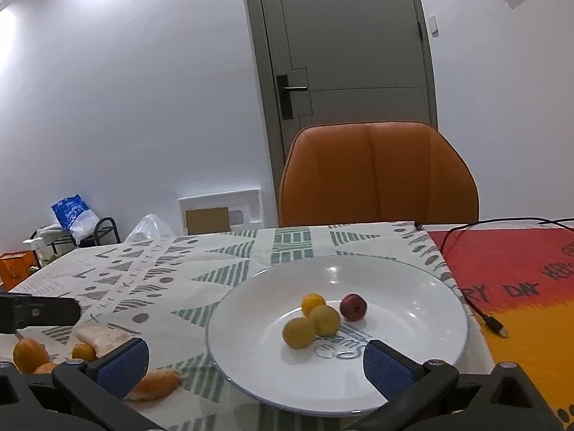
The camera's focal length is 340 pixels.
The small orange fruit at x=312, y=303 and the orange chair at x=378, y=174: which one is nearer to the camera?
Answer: the small orange fruit
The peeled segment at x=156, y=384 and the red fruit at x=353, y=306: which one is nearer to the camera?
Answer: the peeled segment
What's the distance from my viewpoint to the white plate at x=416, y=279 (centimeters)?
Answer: 28.4 centimeters
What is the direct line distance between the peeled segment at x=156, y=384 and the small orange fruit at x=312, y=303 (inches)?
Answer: 5.9 inches
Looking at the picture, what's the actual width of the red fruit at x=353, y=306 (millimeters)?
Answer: 24 millimeters
